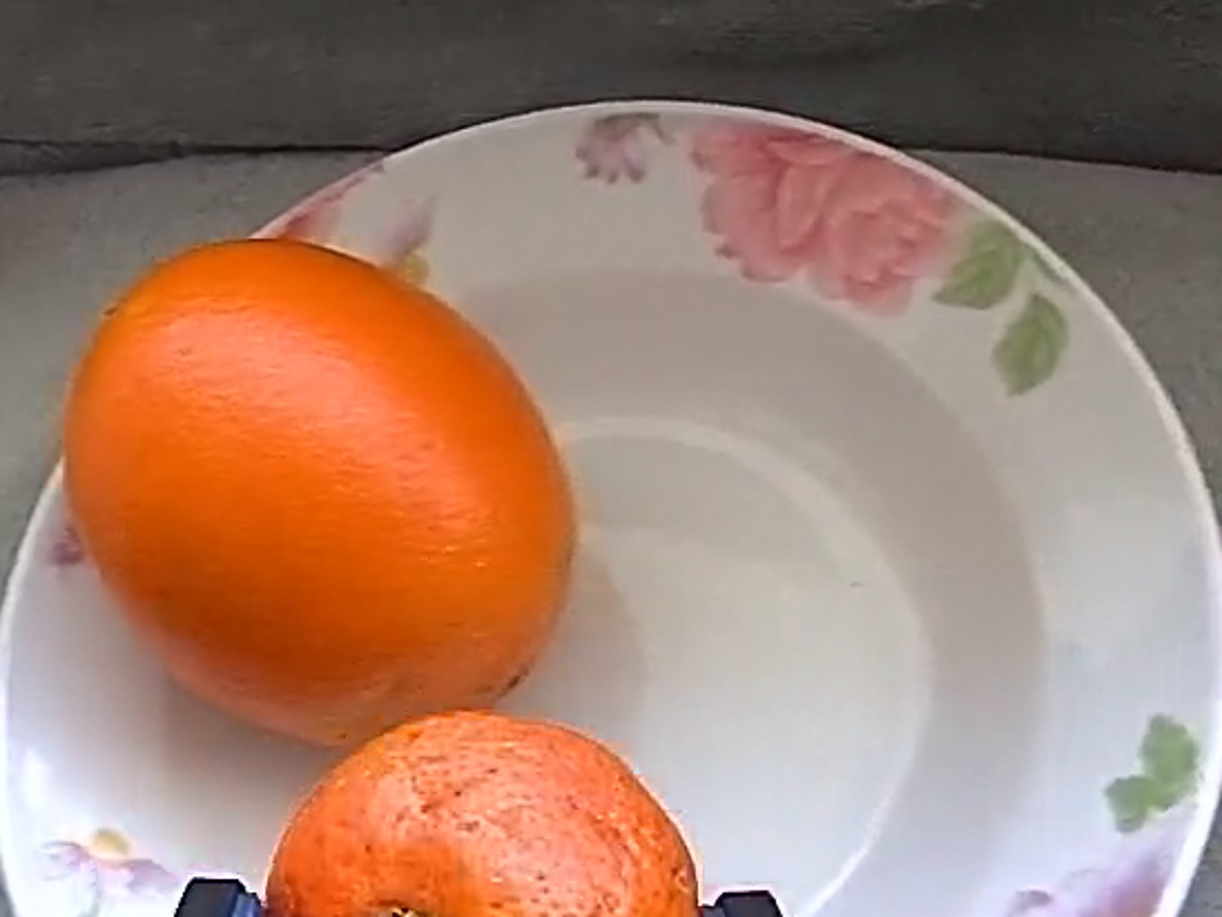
1. With the gripper at the image centre, which of its sides is more likely to bump the big orange at x=313, y=471, left or right?
left
2. Sliding the camera sideways to centre the big orange at x=313, y=471, which way should it move, right or left?
left
